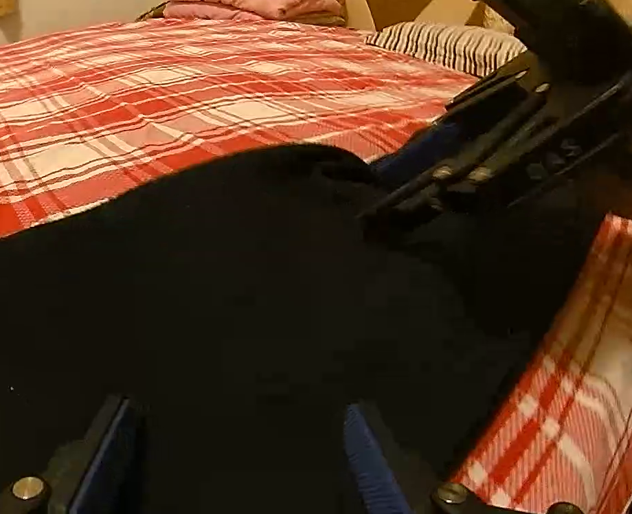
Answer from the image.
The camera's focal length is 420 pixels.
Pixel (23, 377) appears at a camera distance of 10.8cm.
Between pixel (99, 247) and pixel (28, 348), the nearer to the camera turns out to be pixel (28, 348).
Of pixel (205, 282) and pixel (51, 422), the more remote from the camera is pixel (205, 282).
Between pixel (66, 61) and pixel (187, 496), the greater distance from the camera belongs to pixel (66, 61).
